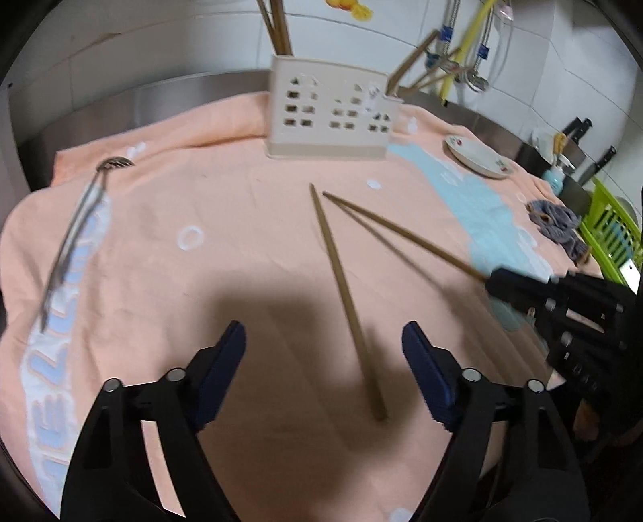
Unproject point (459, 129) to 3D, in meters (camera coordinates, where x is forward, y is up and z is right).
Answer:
(0.514, 0.344, 0.358)

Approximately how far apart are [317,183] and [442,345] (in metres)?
0.22

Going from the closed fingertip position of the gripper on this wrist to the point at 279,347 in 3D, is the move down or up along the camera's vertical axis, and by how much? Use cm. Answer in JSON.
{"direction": "down", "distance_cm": 2.0}

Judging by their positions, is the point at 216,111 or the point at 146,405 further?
the point at 216,111

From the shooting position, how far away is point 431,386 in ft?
0.25

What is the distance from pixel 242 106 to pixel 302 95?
11.3cm

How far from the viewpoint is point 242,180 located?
26.3 centimetres

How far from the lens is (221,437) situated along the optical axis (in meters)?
0.10

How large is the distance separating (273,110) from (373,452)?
350 mm

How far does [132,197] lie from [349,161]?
0.970ft

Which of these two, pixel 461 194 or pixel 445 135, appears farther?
pixel 445 135

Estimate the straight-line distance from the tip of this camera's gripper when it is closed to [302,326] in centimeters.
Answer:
3.3

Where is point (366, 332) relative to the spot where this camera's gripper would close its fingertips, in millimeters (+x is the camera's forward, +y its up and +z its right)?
(33, -15, 29)

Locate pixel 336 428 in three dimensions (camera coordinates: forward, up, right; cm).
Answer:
(11.7, -9.6, 0.7)

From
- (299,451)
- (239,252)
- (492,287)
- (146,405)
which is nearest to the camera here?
(146,405)

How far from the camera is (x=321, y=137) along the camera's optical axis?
309 mm

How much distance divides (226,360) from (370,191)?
0.26m

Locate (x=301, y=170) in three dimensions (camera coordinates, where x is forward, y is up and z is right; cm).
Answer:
(29.7, 11.2, -2.8)

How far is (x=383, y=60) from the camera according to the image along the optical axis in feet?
1.21

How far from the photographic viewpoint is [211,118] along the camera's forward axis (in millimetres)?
293

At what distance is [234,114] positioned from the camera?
12.03 inches

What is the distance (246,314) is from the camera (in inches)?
6.20

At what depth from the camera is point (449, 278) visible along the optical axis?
0.21 meters

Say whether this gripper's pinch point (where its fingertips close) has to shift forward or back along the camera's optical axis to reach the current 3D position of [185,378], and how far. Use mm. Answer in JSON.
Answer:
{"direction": "back", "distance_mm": 64}

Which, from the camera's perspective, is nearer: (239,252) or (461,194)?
(239,252)

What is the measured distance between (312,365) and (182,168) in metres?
0.28

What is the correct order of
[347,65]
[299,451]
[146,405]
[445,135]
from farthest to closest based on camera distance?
[445,135] > [347,65] > [299,451] > [146,405]
